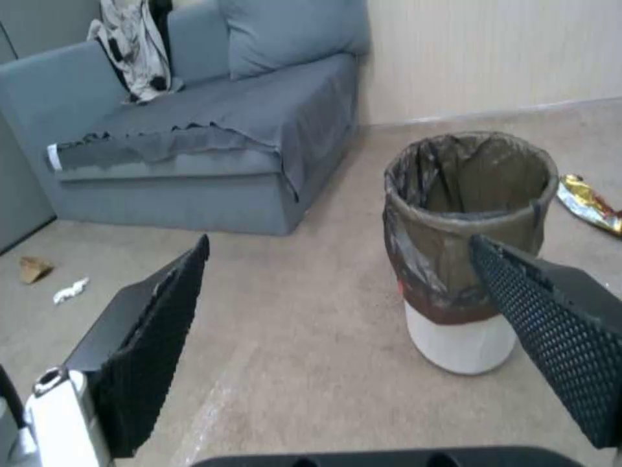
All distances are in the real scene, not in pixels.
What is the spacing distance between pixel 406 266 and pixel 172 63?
5.555 ft

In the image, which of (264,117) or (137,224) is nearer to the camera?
(264,117)

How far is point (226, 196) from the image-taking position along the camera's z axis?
3.597ft

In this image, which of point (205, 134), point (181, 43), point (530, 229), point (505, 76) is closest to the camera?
point (530, 229)

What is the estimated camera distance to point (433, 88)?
1468 mm

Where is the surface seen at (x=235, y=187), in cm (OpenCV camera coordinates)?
(-24.2, -12.5, 105.6)

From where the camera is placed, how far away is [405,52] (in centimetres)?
143.9

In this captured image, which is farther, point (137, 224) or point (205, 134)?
point (137, 224)

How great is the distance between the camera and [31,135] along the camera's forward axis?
1456 mm

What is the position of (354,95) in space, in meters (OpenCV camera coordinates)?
(0.200, -0.468, 1.399)

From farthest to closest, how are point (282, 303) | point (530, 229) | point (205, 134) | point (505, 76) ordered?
1. point (505, 76)
2. point (205, 134)
3. point (282, 303)
4. point (530, 229)

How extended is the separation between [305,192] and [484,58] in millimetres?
921

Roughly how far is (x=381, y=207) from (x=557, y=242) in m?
0.48

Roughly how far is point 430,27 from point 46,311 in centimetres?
167.2

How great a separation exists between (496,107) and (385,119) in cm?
49.4

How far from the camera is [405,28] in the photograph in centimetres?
139.4

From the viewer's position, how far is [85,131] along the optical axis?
163.1cm

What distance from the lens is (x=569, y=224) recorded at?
77.2 cm

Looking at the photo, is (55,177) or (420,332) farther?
(55,177)

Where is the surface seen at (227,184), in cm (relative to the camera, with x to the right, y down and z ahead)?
(-27.1, -13.3, 106.4)

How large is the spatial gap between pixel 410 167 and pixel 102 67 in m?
1.82

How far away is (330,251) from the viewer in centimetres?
94.1

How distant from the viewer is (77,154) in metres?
1.32
